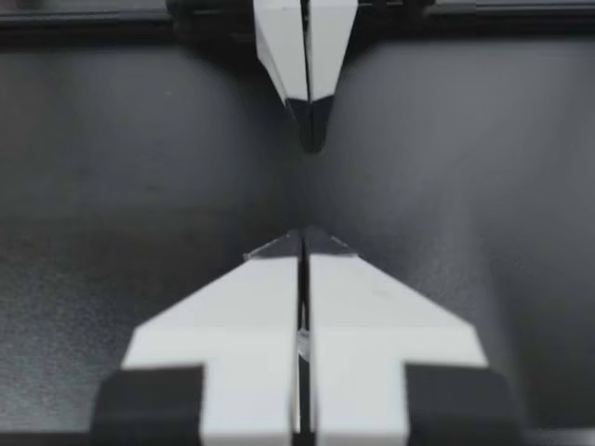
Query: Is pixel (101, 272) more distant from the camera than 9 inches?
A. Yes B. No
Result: A
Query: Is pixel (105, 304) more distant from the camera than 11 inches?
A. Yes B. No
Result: A
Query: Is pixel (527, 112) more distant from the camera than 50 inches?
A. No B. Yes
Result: A
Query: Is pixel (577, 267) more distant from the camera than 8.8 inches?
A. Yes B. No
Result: A
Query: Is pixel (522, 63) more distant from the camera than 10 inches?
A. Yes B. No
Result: A
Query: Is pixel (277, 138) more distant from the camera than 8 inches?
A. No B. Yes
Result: B
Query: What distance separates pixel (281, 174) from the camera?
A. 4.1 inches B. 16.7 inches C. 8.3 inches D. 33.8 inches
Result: B
